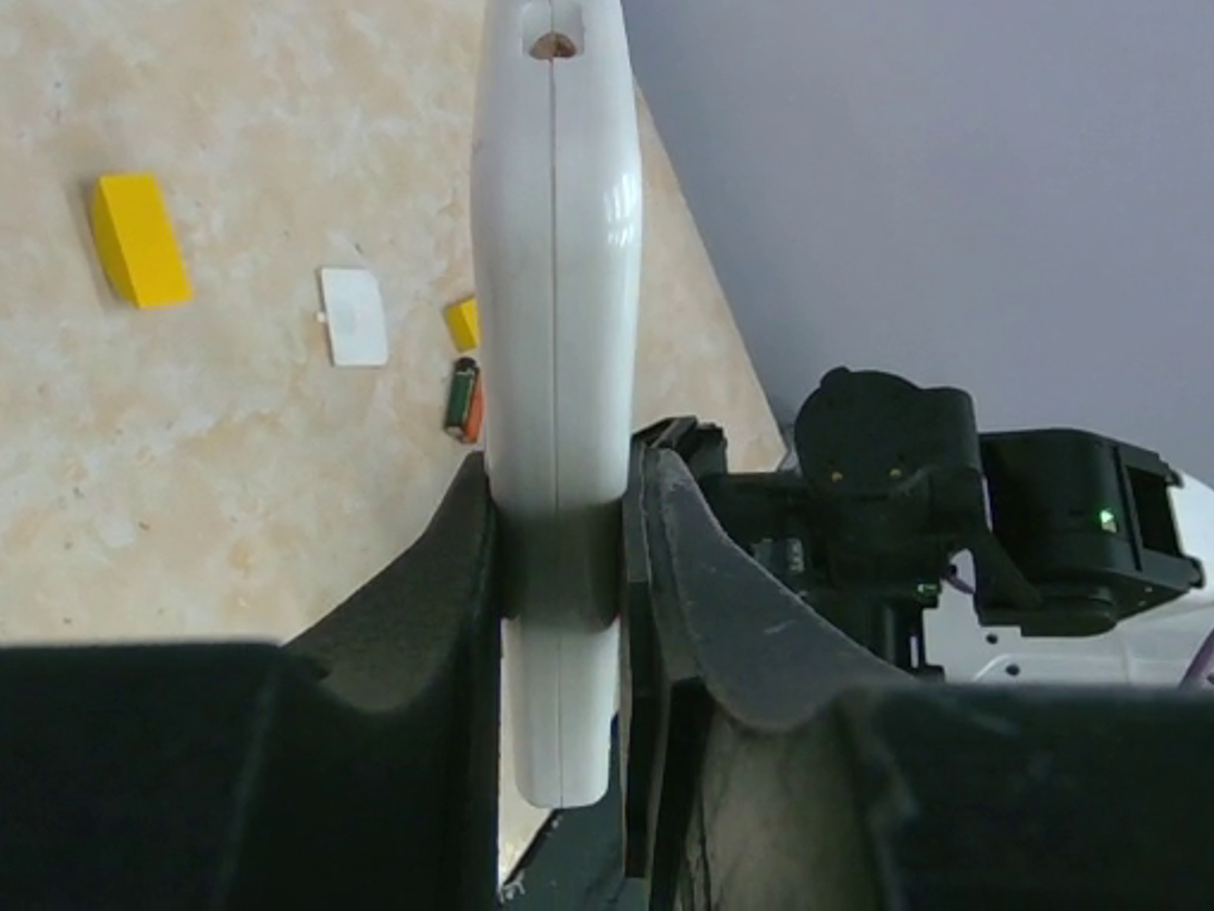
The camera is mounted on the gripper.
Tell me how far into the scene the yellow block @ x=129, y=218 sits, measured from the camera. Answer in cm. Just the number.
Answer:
40
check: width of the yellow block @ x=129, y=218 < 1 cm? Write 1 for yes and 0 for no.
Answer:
0
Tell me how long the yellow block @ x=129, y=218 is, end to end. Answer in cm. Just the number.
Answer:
5
